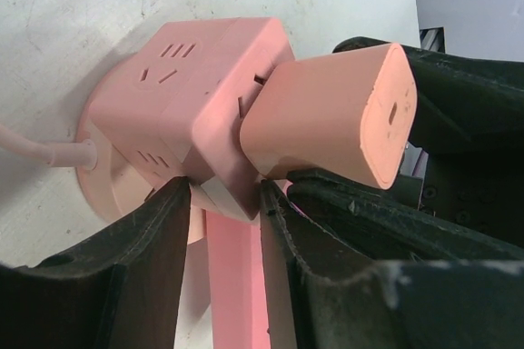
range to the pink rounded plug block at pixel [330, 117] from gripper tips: 5.9 centimetres
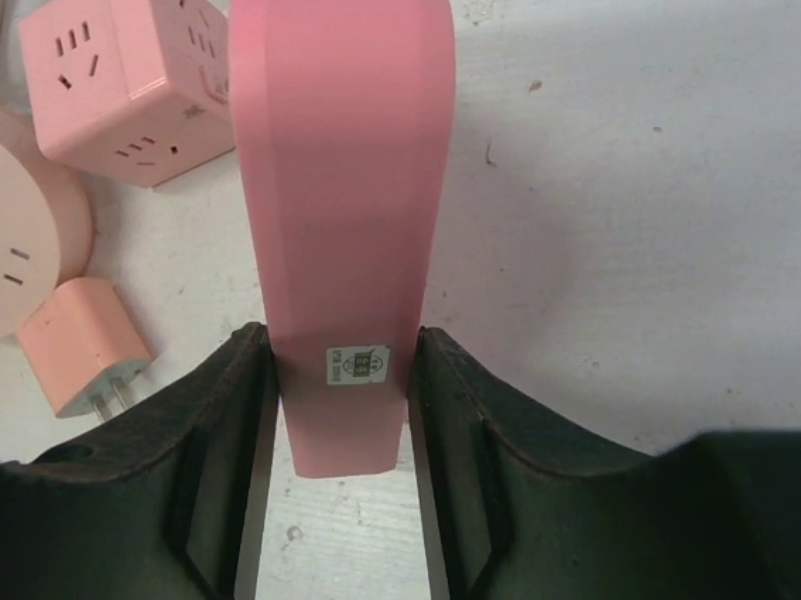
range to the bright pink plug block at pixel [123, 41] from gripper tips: 13.2 centimetres
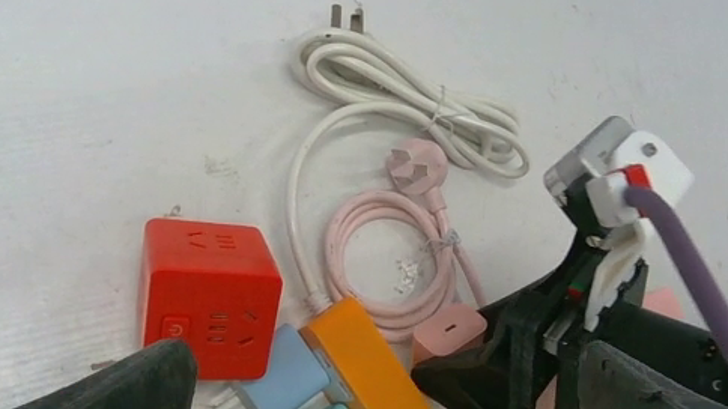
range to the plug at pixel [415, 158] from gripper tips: 29.0 centimetres
